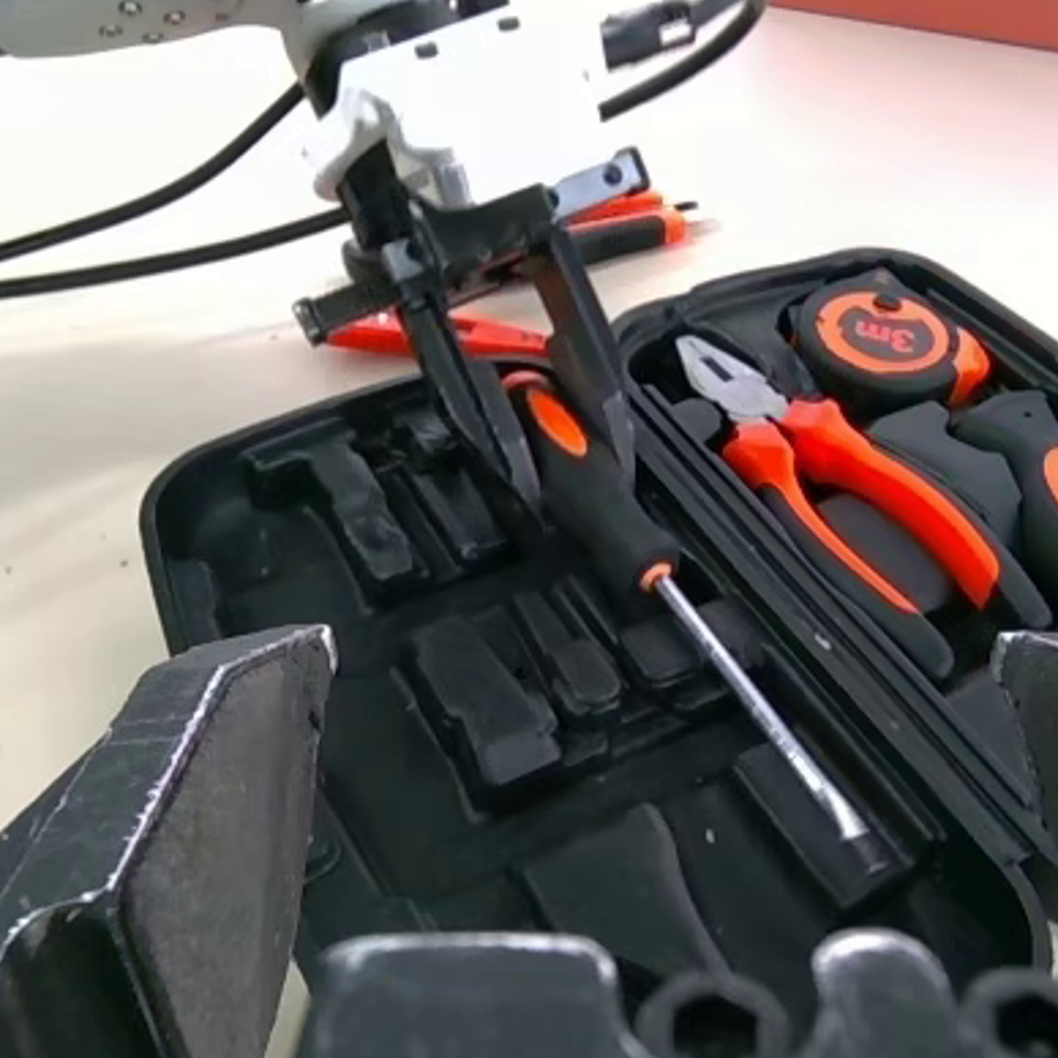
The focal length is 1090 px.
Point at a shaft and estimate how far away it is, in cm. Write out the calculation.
Location: (759, 707)
Opposite edges: (661, 576), (872, 857)
Apparent size = sqrt((872 - 661)^2 + (857 - 576)^2) = 351 px
Real size ≈ 9.0 cm
Depth = focal length * real size / apparent size = 1090 * 9.0 / 351 = 27.9 cm
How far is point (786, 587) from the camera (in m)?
0.289
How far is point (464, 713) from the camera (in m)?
0.264
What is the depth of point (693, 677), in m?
0.276
